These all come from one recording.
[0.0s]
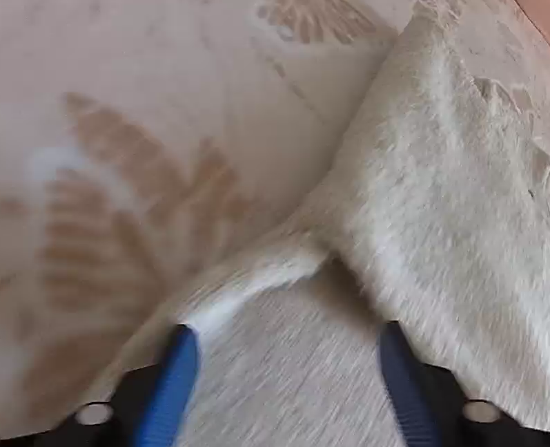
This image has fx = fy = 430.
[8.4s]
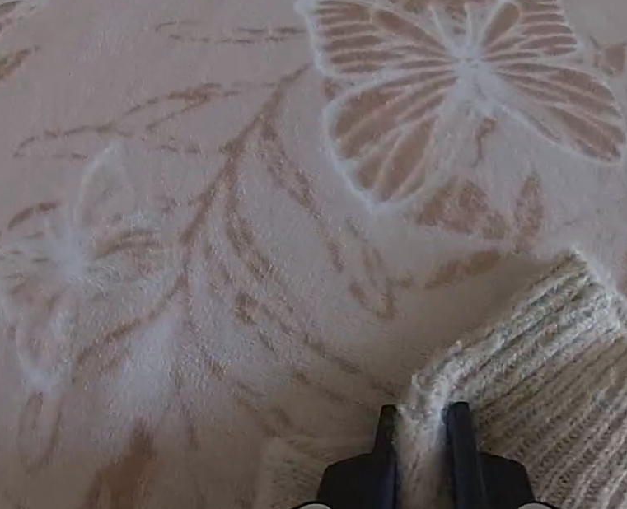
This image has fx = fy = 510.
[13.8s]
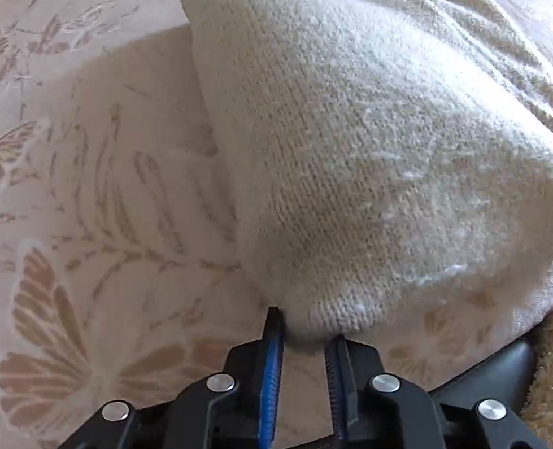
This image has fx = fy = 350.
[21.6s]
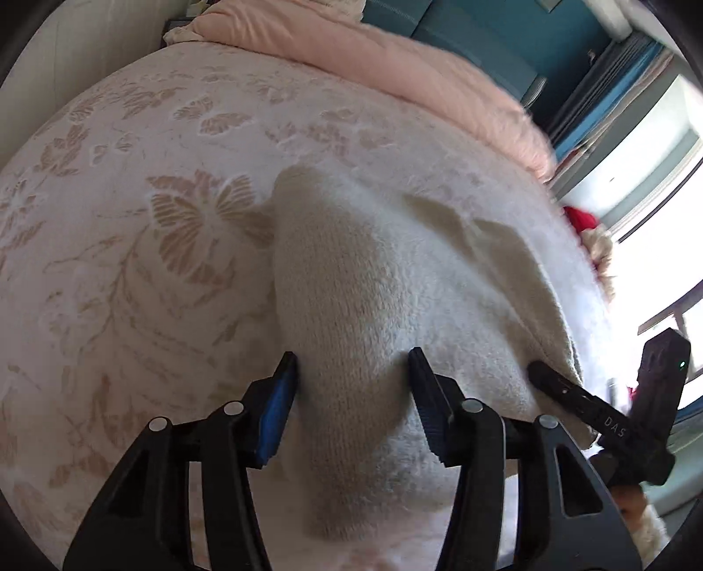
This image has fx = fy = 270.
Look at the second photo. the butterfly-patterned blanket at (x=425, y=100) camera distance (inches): 6.5
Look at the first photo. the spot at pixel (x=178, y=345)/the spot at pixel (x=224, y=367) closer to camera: spot at pixel (x=178, y=345)
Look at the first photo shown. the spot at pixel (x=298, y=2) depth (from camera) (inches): 8.4
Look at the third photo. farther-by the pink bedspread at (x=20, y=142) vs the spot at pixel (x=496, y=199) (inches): 3.1
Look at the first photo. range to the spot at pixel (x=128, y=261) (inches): 5.2
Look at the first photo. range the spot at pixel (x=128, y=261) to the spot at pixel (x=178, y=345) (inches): 1.7
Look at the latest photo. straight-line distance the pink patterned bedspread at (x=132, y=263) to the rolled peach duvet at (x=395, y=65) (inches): 32.6
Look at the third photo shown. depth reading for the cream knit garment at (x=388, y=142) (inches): 4.5
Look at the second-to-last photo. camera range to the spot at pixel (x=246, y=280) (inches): 6.6
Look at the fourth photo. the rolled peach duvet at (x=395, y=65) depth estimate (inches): 23.5
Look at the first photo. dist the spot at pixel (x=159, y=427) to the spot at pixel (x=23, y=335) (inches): 2.3
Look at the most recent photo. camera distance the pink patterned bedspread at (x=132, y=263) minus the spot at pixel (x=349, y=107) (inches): -12.3
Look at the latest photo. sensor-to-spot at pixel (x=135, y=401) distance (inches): 4.7
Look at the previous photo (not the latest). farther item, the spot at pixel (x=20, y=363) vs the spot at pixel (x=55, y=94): spot at pixel (x=55, y=94)
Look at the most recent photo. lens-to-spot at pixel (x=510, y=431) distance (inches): 2.6
